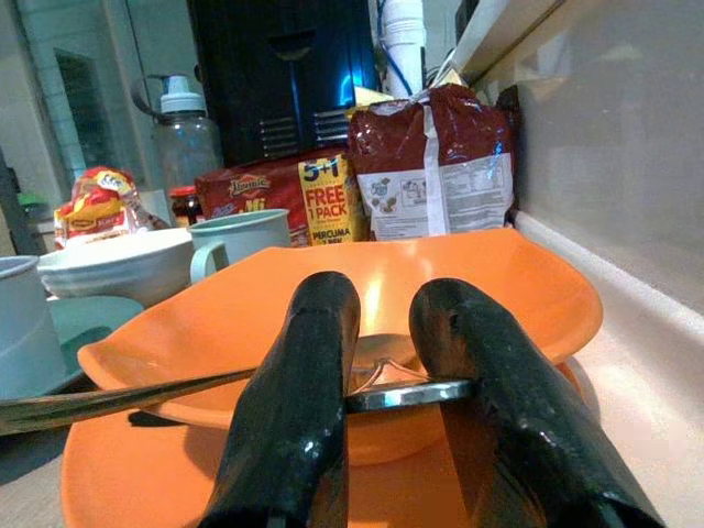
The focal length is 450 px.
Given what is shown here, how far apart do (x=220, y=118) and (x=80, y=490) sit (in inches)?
23.35

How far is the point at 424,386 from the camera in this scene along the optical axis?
0.06 m

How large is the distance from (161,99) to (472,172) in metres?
0.41

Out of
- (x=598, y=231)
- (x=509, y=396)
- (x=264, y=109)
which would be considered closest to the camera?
(x=509, y=396)

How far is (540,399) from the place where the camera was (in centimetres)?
6.0

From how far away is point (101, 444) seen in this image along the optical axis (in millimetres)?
182

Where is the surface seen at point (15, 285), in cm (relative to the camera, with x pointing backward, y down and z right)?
(-22.7, 1.2, -17.3)

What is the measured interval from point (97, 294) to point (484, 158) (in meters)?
0.35

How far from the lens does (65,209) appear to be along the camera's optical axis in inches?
19.60

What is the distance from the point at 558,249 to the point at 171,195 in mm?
445

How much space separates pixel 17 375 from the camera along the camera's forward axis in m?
0.23

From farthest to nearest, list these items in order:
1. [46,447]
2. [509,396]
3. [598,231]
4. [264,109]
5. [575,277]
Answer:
[264,109]
[598,231]
[46,447]
[575,277]
[509,396]

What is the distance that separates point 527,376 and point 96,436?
19.2 centimetres

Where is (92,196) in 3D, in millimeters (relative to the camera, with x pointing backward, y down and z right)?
(-503, -73, -295)

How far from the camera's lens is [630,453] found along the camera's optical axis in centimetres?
14.9

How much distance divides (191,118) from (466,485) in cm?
60.9

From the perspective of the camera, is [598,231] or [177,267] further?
[177,267]

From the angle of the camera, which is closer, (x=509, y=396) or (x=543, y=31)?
(x=509, y=396)

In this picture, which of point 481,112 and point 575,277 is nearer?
point 575,277

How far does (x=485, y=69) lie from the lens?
545 millimetres

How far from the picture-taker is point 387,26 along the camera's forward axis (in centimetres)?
61.9

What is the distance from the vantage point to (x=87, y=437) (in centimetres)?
18.7

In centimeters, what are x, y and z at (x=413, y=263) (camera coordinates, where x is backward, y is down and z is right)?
(-25.3, 0.1, 3.4)
